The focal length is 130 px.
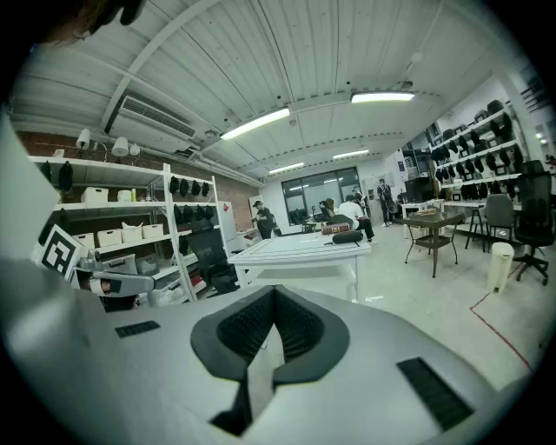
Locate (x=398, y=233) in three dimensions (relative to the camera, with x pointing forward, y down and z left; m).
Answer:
(2.672, 0.319, -3.090)

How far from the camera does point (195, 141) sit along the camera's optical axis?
91.01 inches

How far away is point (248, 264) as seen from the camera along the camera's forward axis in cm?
73.5

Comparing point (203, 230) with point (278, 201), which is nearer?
point (203, 230)

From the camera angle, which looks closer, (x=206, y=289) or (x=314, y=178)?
(x=206, y=289)

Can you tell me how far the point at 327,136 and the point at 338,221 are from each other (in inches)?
98.20

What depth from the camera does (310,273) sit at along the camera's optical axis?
2.813 ft

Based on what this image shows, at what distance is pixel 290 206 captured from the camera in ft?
16.612

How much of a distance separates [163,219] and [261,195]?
3.577 metres

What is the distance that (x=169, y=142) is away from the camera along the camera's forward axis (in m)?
1.660

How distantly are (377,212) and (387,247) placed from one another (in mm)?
2831

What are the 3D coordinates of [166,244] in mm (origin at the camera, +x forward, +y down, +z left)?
(1788, 396, 1865)

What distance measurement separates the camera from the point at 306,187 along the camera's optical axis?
16.117 feet

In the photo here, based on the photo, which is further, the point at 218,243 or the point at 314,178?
the point at 314,178

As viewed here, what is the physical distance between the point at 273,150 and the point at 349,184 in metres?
3.069

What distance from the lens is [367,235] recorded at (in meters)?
2.535

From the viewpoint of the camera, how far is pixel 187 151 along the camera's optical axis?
221.1 cm
